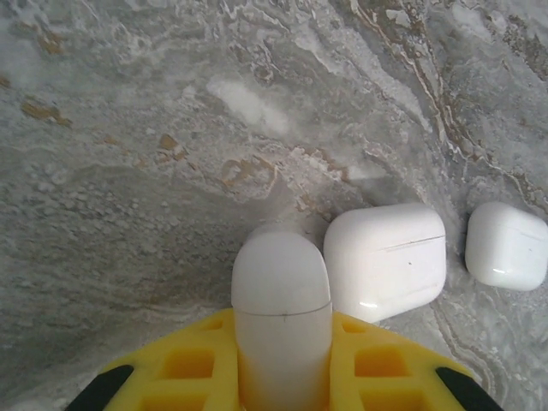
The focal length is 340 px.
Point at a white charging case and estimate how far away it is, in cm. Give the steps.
Location: (383, 252)
Edge pixels: (379, 207), (393, 315)
Apparent size = √((393 − 379)² + (315 − 207)²) = 109 px
Real size ≈ 4.3 cm
Depth = focal length × real size ÷ apparent size = 340 × 4.3 ÷ 109 = 13.4 cm
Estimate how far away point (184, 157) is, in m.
0.110
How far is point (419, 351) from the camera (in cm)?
6.6
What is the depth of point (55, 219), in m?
0.092
